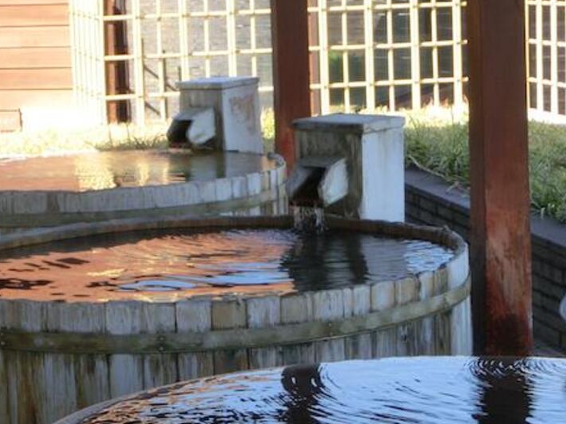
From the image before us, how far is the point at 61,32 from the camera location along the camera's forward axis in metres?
16.8

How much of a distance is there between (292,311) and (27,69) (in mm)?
12429

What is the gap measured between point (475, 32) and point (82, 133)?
7.65 m

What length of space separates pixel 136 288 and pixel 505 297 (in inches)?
66.0

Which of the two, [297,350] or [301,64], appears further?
[301,64]

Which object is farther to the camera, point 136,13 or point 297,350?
point 136,13

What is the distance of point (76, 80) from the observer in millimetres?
16696

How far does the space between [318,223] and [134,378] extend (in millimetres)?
1826

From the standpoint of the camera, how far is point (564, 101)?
16.9 meters

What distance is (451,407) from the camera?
13.7 feet

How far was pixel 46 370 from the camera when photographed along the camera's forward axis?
493 cm

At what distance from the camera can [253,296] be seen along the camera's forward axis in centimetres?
494

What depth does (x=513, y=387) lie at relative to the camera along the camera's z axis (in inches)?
172

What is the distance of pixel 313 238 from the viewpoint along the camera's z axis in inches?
251

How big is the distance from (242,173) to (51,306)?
2.96 meters

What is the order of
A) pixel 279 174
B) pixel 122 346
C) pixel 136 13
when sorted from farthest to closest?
pixel 136 13 > pixel 279 174 > pixel 122 346

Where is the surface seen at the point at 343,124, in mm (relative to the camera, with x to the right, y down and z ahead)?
(246, -356, 6543)

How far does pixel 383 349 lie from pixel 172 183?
8.11 feet

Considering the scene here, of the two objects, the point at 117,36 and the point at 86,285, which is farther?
the point at 117,36

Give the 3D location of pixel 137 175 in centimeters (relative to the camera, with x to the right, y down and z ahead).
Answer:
(-72, -18, 802)

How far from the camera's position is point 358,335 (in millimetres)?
5006

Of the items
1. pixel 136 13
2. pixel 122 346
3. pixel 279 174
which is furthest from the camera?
pixel 136 13

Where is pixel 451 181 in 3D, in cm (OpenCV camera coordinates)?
(105, -19, 999)
